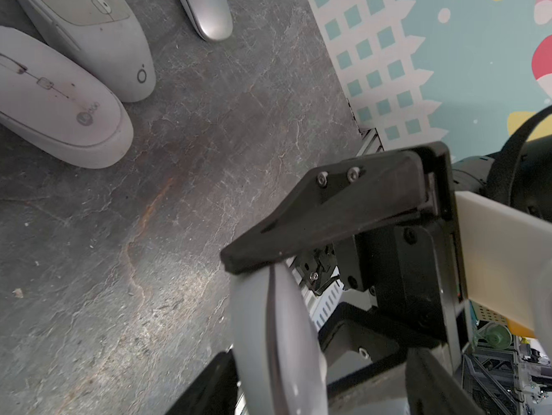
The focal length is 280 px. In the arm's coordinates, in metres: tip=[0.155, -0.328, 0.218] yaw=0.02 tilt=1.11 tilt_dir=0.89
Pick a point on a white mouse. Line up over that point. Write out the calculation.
White mouse: pixel (38, 93)
Where the gripper would land: (108, 330)
Offset right in the image ≈ -0.073 m
Offset up in the image ≈ 0.141 m
Image right, in the arm's axes = (cos(yaw), sin(yaw)) = (cos(0.02), sin(0.02)) = (1.000, 0.020)
Image up, in the arm's axes = (-sin(yaw), cos(yaw)) = (-0.020, 1.000)
Move = offset right * image right + offset up * image up = -0.073 * (1.000, 0.020) + 0.141 * (-0.020, 1.000) = (-0.076, 0.140) m
Goal = tip + move = (0.155, -0.328) + (-0.076, 0.140) = (0.079, -0.188) m
Distance to move = sqrt((-0.076)^2 + 0.140^2) = 0.159 m
Already lined up (within 0.02 m)? 0.159 >= 0.02, so no
